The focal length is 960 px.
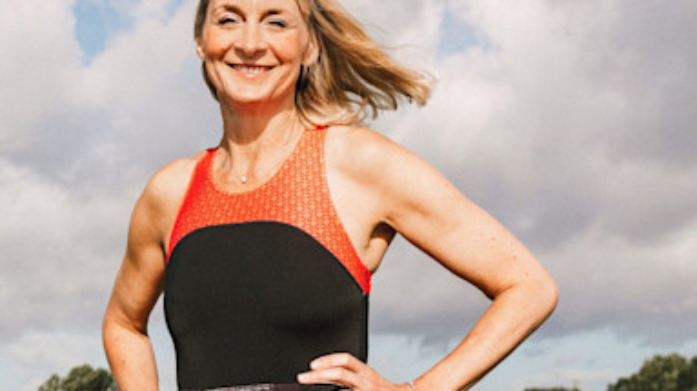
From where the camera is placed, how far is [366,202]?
7.33 feet

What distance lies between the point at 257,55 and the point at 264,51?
20mm

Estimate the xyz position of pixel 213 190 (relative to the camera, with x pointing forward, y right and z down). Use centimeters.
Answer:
(233, -33, -1)

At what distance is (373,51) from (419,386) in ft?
2.99

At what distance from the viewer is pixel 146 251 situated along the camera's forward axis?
8.74 ft

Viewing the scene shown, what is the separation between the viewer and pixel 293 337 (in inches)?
80.9

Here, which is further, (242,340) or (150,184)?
(150,184)

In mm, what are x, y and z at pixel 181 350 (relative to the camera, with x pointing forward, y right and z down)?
(2210, -388, 358)

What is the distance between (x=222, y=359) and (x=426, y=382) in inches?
17.8

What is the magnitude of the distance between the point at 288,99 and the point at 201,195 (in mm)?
328

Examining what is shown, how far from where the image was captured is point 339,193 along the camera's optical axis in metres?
2.22

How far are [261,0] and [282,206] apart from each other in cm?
52

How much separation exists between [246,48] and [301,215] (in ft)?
1.47

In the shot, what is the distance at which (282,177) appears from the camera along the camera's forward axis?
2.25m

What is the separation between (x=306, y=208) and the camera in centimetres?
218

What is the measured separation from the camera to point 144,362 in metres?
2.77

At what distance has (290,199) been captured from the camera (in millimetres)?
2203

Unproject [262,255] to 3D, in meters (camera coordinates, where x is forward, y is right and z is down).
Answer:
(2.10, -0.19, 0.13)

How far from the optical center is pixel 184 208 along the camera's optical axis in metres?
2.36

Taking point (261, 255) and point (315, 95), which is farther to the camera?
point (315, 95)

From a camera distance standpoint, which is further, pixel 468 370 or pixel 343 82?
pixel 343 82
